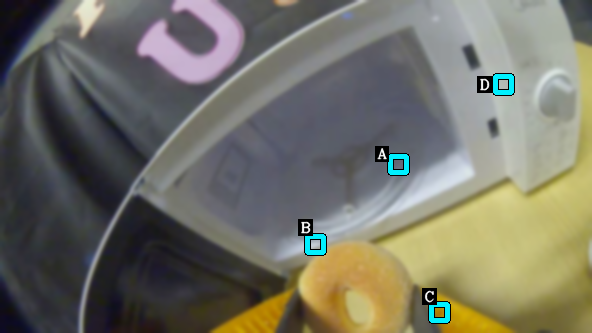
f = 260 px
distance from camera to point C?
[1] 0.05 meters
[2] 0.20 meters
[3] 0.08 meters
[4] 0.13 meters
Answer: [3] 0.08 meters
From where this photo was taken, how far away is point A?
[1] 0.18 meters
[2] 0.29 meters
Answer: [2] 0.29 meters
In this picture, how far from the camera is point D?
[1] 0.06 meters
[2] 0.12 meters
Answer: [2] 0.12 meters
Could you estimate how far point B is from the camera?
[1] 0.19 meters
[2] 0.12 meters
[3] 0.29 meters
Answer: [3] 0.29 meters
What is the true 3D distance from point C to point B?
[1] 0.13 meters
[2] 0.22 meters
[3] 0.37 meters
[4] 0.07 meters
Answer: [2] 0.22 meters
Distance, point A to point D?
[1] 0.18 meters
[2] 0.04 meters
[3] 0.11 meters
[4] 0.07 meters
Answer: [1] 0.18 meters
